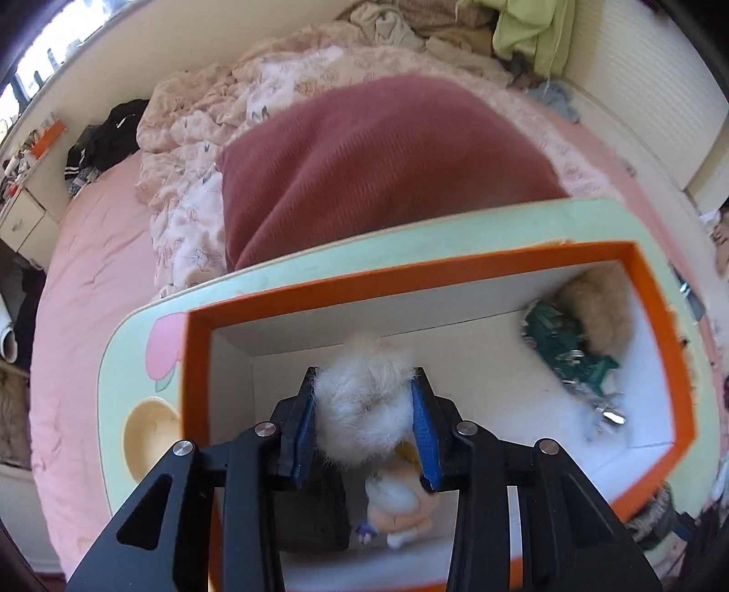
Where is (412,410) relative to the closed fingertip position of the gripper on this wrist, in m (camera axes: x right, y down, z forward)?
(0.019, 0.005, -0.030)

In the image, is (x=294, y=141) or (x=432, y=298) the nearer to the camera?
(x=432, y=298)

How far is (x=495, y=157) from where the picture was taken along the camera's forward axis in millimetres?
191

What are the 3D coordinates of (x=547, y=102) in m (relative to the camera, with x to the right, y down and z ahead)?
(0.593, -0.650, 0.572)

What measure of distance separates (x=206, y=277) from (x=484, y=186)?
271 millimetres

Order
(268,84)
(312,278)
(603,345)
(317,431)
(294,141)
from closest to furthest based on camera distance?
(317,431) < (603,345) < (312,278) < (294,141) < (268,84)

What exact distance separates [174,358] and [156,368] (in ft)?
0.068

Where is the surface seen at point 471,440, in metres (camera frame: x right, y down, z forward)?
(0.031, 0.038, 0.069)

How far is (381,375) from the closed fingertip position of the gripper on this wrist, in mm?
28

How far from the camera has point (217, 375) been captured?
11.6cm

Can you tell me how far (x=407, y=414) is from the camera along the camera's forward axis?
99 mm

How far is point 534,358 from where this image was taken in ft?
0.479

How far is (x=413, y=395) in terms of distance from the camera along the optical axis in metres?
0.102

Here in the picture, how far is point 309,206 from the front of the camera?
198mm

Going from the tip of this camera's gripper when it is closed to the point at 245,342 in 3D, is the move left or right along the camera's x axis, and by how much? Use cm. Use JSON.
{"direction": "left", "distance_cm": 6.1}

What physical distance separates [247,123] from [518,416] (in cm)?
53.4

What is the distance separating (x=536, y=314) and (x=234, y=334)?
0.166 meters

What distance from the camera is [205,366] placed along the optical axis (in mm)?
109

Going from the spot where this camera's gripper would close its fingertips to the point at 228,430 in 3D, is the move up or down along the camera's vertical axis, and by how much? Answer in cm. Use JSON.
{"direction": "down", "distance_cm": 2.3}

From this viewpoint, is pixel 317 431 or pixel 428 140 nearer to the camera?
pixel 317 431

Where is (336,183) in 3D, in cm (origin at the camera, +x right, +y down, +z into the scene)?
(-2.0, -9.1, 19.6)

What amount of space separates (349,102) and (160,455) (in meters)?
0.334

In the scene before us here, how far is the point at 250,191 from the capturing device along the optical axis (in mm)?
231

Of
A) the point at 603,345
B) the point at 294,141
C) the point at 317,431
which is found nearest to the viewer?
the point at 317,431

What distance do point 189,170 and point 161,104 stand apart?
47.4 centimetres

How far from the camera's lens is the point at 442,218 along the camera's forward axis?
196 millimetres

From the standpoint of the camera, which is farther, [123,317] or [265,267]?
[123,317]
